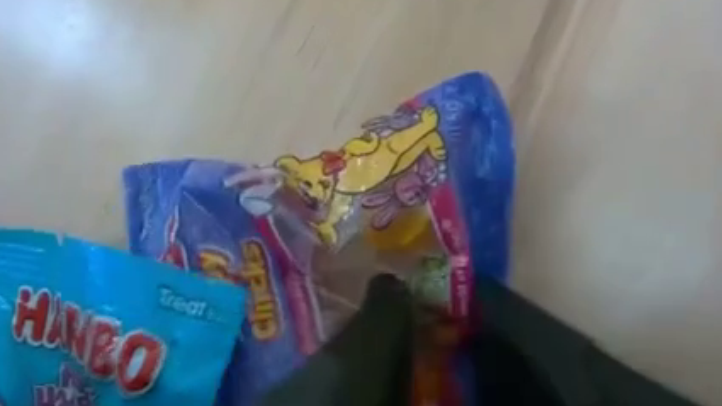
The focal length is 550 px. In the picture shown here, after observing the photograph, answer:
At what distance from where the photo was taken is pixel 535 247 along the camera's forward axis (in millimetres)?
105

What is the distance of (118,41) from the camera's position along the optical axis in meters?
0.140

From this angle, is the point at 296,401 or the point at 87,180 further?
the point at 87,180

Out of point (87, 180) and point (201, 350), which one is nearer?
point (201, 350)

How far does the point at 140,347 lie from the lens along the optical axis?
10.7 centimetres

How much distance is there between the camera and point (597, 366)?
2.65 inches

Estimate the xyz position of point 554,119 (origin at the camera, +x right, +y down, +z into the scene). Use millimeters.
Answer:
(39, -17, 108)

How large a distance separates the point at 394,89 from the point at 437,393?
0.062 metres

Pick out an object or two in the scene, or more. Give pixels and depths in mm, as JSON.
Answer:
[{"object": "purple packet", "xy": [352, 233], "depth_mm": 101}, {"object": "blue Haribo packet", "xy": [90, 338], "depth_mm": 110}]

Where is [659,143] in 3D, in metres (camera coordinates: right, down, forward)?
(0.057, -0.011, 0.102)

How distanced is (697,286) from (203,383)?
9.2cm

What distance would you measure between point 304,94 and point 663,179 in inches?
2.99

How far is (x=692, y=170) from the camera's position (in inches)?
3.93

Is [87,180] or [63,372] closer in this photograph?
[63,372]

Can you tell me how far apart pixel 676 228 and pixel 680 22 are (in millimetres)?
41

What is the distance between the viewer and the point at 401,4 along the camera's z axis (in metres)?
0.121

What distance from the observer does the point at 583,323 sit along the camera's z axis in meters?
0.101

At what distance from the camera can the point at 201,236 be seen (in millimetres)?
108
